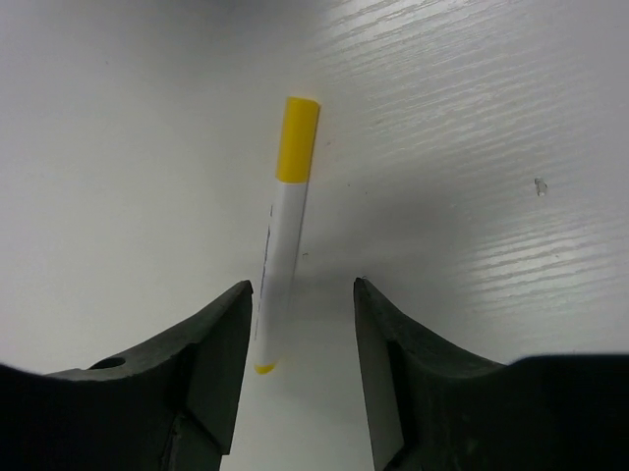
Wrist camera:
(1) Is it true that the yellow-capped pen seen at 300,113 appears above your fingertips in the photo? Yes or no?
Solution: yes
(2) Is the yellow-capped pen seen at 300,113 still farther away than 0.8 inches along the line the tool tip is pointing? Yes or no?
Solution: yes
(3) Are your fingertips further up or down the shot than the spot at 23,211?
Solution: down
